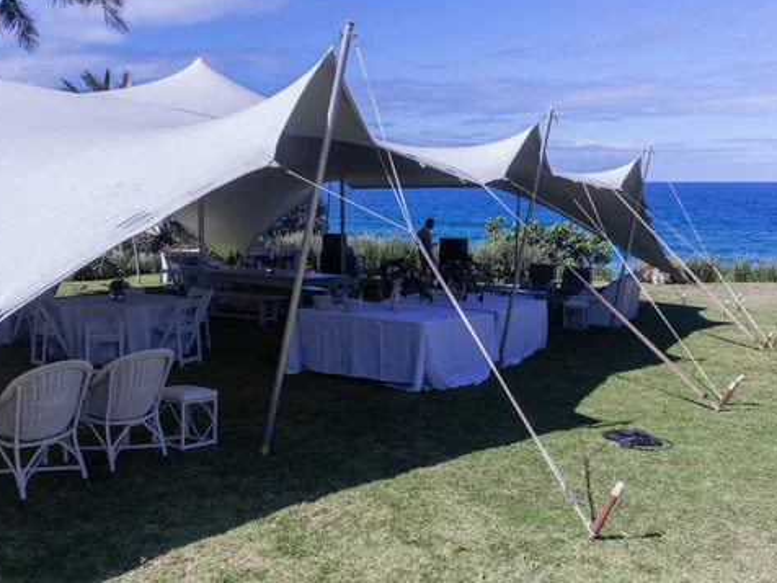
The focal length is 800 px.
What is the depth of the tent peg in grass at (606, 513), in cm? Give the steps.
Edge pixels: (623, 482), (588, 539)
Actual size ≈ 33.0 cm
Size in pixels = √((623 − 588)² + (539 − 482)²) = 67 px
Depth = focal length × actual size / size in pixels = 800 × 33.0 / 67 = 394.0 cm
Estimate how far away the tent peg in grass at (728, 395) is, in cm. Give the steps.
Edge pixels: (742, 373), (717, 411)
Actual size ≈ 37.5 cm
Size in pixels = √((742 − 717)² + (411 − 373)²) = 45 px
Depth = focal length × actual size / size in pixels = 800 × 37.5 / 45 = 666.7 cm
